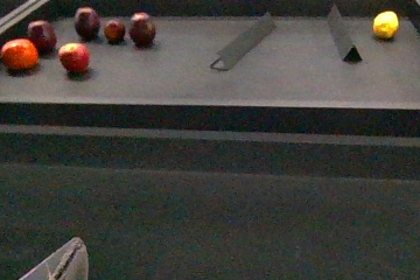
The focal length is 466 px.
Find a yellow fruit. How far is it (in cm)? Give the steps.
Pixel: (385, 24)
Endpoints: (386, 10), (386, 40)
Apparent size = 40 - 10 = 30 px
True size: about 8.4 cm
Distance from the camera = focal length * true size / apparent size = 466 * 8.4 / 30 = 130.5 cm
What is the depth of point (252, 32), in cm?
136.8
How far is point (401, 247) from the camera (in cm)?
67.1
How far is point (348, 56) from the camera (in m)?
1.238
